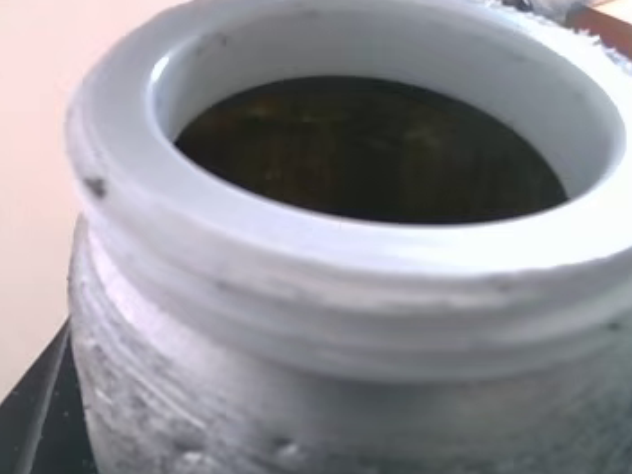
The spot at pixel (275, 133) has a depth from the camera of 6.8 cm.
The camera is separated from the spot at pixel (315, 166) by 7.2 cm.
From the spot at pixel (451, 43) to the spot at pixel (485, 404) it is 3.1 cm.
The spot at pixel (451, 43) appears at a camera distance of 6.4 cm.
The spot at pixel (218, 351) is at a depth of 5.2 cm.
